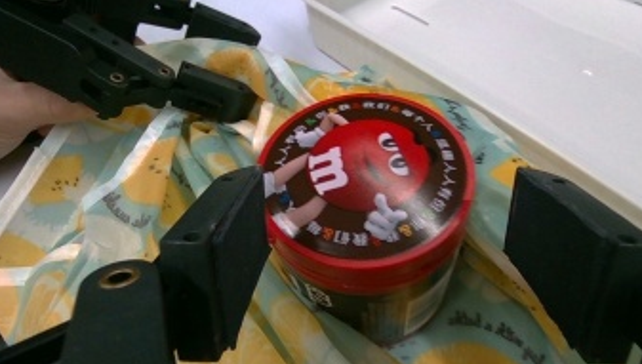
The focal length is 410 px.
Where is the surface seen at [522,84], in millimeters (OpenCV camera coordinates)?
(117, -56, 231)

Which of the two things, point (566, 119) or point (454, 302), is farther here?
point (566, 119)

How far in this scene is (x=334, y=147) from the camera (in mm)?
122

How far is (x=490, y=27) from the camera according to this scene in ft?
0.866

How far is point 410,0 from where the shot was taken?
0.293m

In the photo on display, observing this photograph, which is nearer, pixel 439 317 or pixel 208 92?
pixel 439 317

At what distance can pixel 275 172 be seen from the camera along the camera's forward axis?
12.1 cm

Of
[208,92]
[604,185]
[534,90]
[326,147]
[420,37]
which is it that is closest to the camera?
[326,147]

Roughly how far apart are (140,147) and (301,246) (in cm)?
10.4

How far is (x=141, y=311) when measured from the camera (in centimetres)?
6.1

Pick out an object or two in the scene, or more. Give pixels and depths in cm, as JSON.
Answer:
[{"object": "lemon-print cloth", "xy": [141, 176], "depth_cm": 16.4}, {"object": "tray", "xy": [566, 67], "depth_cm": 23.4}, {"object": "red cartoon lid", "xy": [368, 176], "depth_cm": 11.5}]

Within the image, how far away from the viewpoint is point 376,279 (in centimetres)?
10.6

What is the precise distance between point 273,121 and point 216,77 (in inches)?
1.41

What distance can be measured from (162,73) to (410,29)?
164 millimetres

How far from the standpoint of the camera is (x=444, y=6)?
28.4 centimetres

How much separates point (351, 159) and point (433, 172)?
0.92 inches

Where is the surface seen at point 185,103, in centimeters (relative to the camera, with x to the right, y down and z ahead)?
(-6.3, -3.7, 20.0)

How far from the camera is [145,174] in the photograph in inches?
6.48
